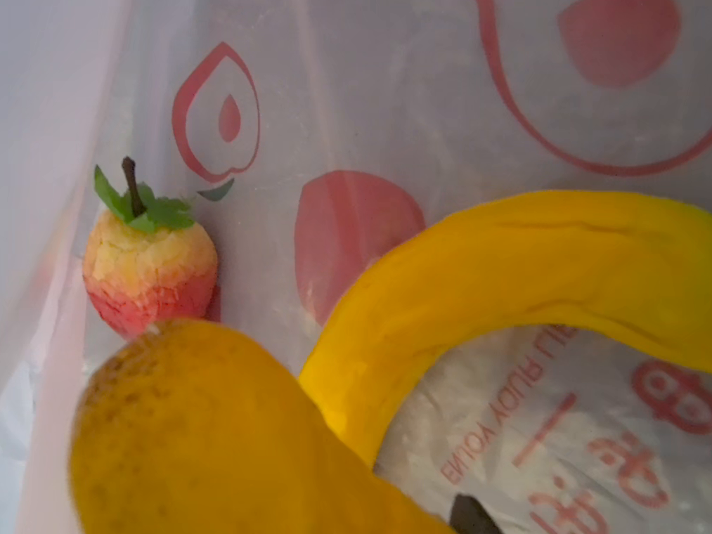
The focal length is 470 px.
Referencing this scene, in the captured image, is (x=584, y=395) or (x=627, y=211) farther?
(x=584, y=395)

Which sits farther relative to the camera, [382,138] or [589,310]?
[382,138]

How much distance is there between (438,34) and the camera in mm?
113

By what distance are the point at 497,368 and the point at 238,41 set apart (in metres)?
0.12

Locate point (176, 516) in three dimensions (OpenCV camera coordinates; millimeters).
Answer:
(-24, 30, 60)

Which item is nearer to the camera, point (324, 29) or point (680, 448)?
point (680, 448)

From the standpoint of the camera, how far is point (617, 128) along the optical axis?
0.10 metres

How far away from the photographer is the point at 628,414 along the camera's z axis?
0.11m

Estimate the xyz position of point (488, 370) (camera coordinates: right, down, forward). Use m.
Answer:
(0.033, 0.025, 0.126)

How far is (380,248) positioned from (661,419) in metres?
0.07

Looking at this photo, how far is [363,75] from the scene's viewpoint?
0.13 m

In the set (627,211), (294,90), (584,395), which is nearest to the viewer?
(627,211)

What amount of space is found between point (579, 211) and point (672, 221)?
0.01 metres

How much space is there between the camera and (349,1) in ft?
0.41

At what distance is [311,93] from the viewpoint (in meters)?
0.14

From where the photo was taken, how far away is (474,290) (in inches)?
3.99

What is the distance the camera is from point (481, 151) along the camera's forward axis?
0.11 m

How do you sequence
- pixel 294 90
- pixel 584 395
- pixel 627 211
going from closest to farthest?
pixel 627 211 < pixel 584 395 < pixel 294 90

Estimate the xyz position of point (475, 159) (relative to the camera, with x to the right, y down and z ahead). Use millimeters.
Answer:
(27, -24, 115)

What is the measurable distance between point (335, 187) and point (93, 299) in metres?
0.10

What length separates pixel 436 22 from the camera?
11.2cm

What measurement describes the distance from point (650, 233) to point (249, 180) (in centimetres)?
11.8
